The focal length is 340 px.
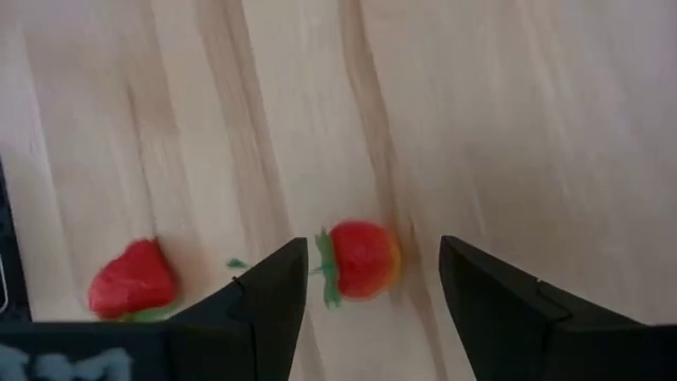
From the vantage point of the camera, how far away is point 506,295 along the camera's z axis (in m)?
0.07

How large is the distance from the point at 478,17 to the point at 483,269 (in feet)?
0.26

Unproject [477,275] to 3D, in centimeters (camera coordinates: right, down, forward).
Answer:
(3.2, 2.0, 8.0)

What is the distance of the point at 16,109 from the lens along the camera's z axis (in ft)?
0.64

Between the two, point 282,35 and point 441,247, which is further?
point 282,35

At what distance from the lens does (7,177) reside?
0.667 ft

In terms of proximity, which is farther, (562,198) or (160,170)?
(160,170)

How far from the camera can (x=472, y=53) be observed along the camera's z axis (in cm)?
10.7

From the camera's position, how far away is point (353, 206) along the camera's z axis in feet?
0.41

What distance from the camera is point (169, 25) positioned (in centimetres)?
15.1

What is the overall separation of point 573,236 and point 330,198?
7.8cm

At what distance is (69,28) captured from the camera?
17.6cm

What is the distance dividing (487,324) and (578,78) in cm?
7.5

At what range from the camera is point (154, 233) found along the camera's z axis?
6.35 inches

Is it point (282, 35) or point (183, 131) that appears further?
point (183, 131)

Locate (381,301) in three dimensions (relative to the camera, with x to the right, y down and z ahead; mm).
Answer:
(15, 39, 122)

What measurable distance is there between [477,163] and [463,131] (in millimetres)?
11

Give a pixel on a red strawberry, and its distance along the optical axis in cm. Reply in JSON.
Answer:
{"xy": [361, 259], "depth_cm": 10.8}
